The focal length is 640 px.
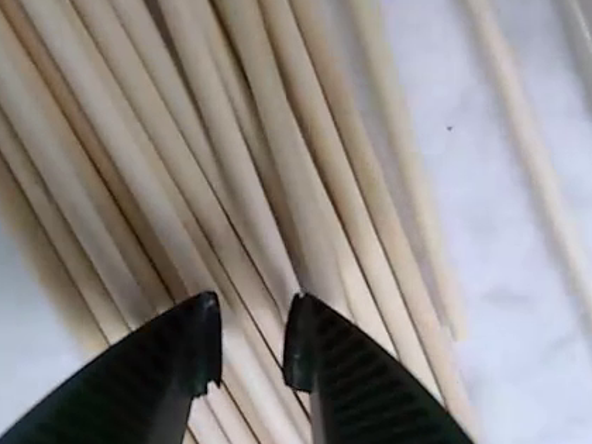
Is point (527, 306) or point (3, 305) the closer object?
point (3, 305)

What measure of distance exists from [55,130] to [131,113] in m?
0.015

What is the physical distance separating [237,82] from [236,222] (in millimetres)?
30

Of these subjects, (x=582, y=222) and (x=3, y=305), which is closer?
(x=3, y=305)

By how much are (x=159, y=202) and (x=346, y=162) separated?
0.045 metres

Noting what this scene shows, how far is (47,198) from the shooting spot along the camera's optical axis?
128 mm

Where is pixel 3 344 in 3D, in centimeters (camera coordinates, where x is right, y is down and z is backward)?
(-6.2, 2.6, -13.0)

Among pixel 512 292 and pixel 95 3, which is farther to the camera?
pixel 512 292

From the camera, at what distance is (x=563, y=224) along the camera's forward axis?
177 mm

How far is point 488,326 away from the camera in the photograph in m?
0.174

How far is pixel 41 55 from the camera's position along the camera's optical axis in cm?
12.2

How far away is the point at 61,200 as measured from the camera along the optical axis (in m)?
0.128

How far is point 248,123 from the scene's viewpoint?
139 millimetres

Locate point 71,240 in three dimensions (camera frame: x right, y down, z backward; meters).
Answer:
(-0.048, 0.004, -0.132)

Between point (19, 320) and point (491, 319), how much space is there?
0.387 ft

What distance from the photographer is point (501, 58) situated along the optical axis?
6.38 inches

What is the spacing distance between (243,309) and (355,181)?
0.040 metres

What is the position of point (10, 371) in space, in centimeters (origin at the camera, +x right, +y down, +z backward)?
(-6.1, 3.2, -13.2)

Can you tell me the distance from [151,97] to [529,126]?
9.6 cm

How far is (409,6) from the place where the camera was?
0.152m

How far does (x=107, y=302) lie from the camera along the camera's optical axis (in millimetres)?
136
